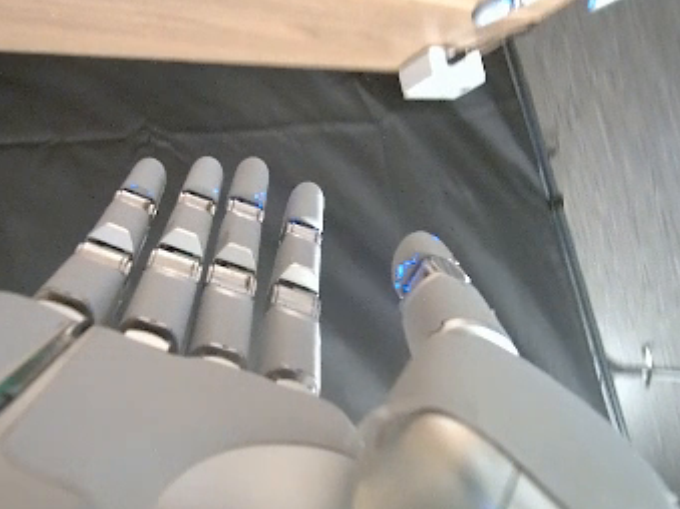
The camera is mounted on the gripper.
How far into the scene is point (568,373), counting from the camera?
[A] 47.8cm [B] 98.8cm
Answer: [B]
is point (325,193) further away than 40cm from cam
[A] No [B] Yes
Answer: [B]
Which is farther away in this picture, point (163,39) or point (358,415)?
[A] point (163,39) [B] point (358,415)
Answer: [B]
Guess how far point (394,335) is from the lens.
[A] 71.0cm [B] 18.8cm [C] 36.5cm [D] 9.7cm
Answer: [A]
